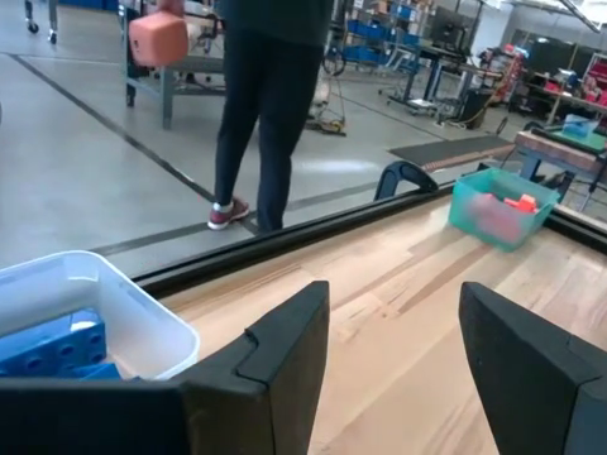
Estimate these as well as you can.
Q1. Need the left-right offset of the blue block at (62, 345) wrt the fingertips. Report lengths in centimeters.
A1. Should be 18.7 cm left.

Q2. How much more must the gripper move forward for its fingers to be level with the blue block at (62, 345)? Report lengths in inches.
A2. I'd say 4.1 in.

